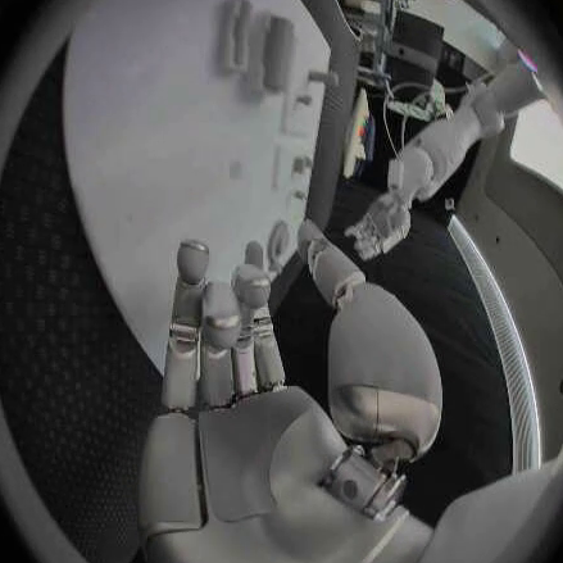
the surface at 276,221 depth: 27.2 centimetres
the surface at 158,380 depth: 14.2 centimetres
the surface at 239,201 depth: 17.1 centimetres
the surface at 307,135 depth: 25.7 centimetres
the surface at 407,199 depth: 30.2 centimetres
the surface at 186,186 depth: 10.8 centimetres
